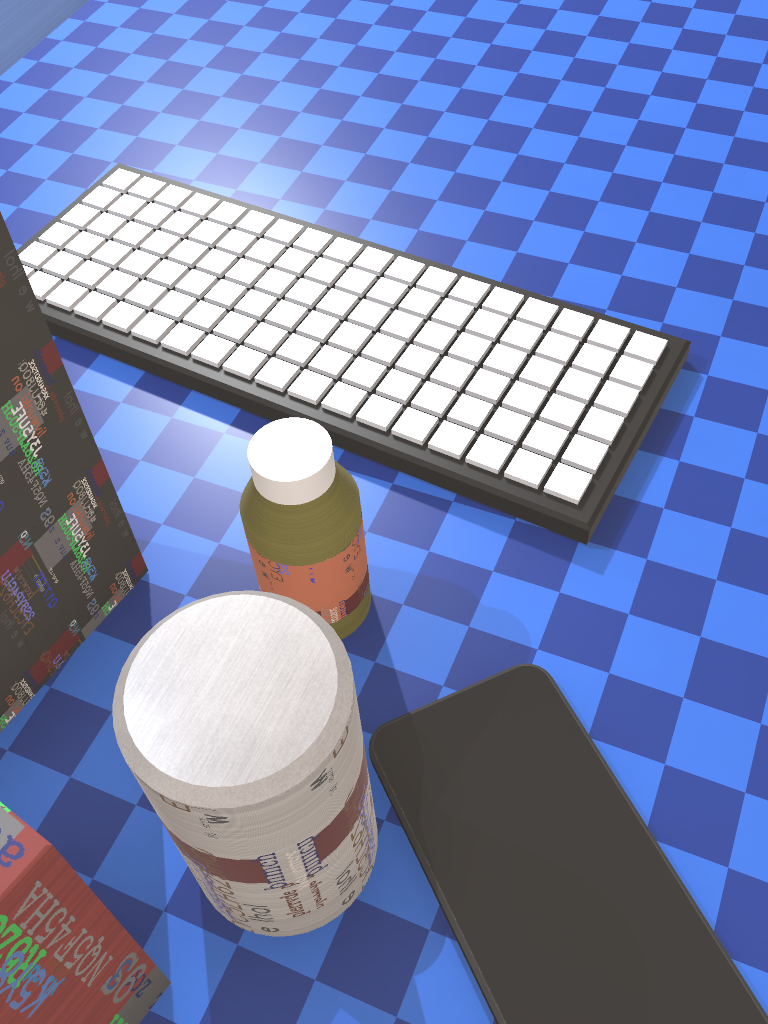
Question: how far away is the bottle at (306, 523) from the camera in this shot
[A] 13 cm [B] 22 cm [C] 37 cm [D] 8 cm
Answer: [C]

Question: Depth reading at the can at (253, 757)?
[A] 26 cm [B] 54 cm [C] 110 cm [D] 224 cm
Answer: [A]

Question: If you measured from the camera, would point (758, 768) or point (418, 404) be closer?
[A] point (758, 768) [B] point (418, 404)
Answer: [A]

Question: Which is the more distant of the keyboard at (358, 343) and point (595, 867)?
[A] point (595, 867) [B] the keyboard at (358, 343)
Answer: [B]

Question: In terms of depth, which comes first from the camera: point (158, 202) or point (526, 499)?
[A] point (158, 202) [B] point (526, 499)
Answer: [B]

